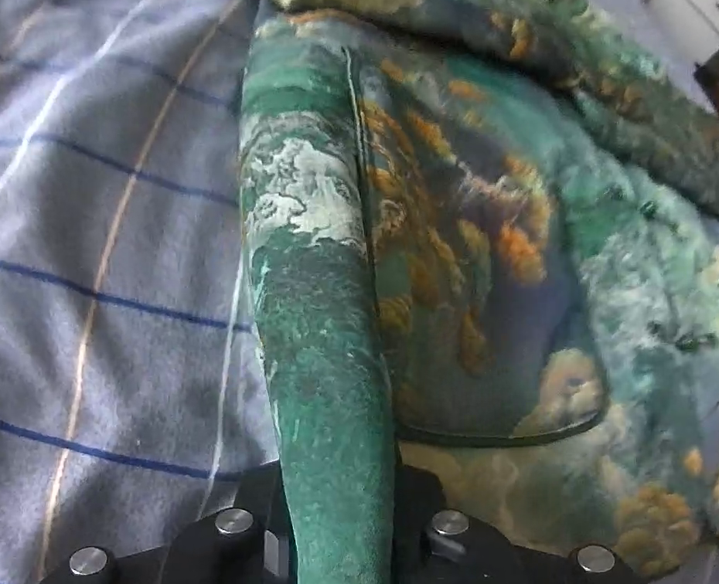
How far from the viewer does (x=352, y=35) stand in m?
0.220

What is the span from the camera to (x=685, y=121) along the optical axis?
39.4 centimetres

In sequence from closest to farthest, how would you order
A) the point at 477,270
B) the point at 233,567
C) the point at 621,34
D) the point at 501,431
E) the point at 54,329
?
1. the point at 233,567
2. the point at 54,329
3. the point at 501,431
4. the point at 477,270
5. the point at 621,34

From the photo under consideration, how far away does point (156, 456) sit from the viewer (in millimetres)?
129

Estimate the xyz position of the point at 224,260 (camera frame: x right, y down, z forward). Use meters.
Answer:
(-0.048, -0.011, 0.166)

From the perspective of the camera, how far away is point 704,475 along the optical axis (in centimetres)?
19.0

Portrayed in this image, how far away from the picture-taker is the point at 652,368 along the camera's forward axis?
19.8cm

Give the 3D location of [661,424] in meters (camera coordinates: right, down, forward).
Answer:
(0.144, 0.061, 0.188)

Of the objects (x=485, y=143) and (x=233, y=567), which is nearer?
(x=233, y=567)

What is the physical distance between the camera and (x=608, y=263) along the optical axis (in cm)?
22.3

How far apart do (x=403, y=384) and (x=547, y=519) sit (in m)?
0.079

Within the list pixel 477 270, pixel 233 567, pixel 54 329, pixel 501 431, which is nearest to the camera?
pixel 233 567

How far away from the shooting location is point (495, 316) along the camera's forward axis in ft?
0.582

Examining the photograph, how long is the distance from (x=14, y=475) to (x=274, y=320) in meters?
0.098

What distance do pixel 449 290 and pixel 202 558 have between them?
12.8cm

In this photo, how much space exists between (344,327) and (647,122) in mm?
377

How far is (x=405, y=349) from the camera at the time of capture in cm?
14.9

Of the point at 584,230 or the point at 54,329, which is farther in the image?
the point at 584,230

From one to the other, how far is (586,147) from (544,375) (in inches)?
6.83

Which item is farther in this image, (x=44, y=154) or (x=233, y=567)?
(x=44, y=154)

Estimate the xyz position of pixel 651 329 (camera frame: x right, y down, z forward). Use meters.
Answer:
(0.147, 0.017, 0.208)

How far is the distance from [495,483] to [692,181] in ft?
1.135

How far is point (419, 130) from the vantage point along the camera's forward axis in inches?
8.02
